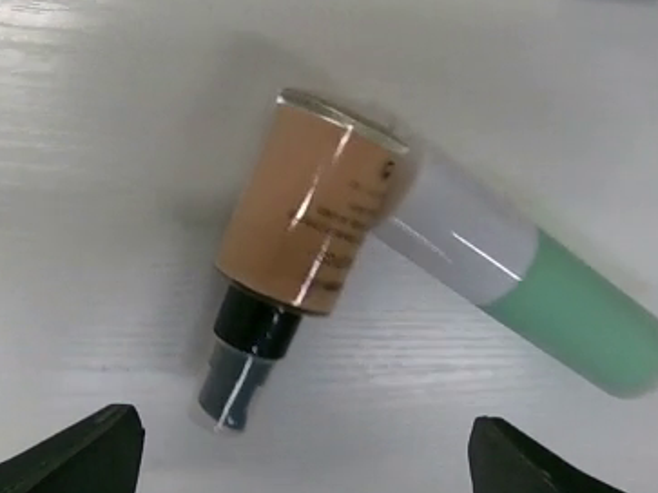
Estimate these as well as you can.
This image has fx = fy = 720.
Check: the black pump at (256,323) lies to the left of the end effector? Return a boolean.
True

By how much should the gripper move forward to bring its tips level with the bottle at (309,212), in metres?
0.057

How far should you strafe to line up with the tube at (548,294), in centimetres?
right 7.1

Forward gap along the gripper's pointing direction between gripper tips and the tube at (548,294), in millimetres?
66

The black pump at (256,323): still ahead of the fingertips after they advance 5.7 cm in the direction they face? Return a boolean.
False

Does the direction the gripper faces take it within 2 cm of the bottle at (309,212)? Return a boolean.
True

